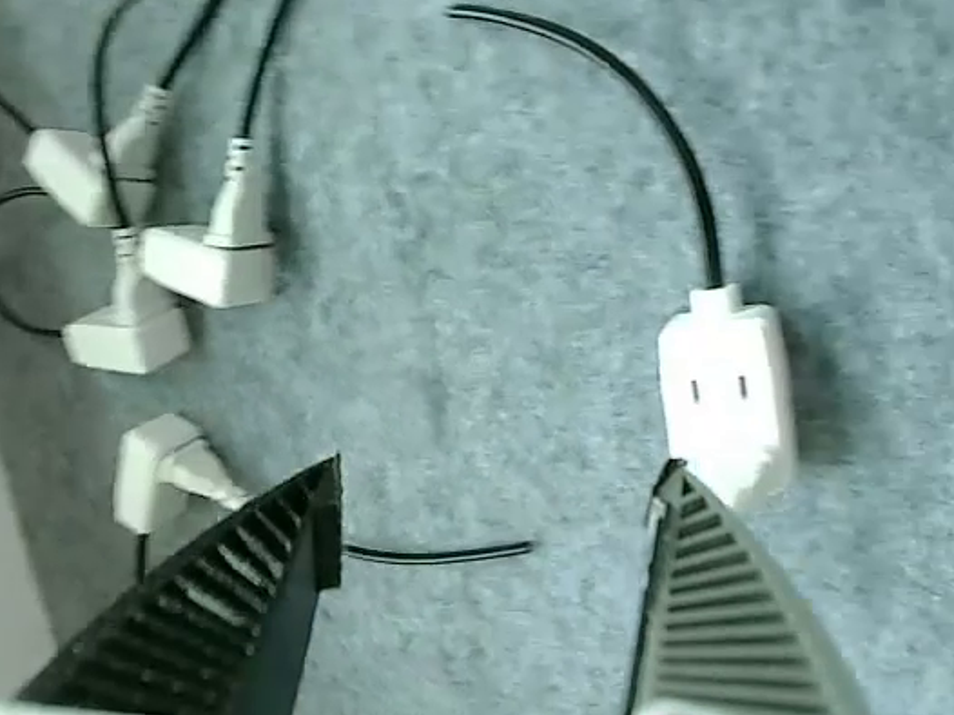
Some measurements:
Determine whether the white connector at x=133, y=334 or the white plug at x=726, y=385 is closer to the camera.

the white plug

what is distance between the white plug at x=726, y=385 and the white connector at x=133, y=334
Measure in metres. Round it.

~0.22 metres

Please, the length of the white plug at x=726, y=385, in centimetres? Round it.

~6 centimetres

